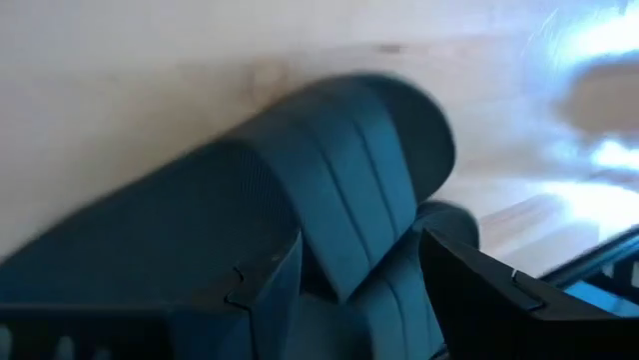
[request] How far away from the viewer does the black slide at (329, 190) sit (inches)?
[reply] approximately 5.5in
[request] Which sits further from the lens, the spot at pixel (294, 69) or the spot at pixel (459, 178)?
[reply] the spot at pixel (459, 178)
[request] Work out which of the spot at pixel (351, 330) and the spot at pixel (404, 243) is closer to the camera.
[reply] the spot at pixel (351, 330)
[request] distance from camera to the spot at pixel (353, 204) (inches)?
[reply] approximately 5.8in
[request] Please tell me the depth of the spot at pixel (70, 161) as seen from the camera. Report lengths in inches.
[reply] approximately 5.6in
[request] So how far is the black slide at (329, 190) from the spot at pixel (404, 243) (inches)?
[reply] approximately 3.0in
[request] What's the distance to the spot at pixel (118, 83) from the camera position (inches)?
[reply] approximately 5.6in
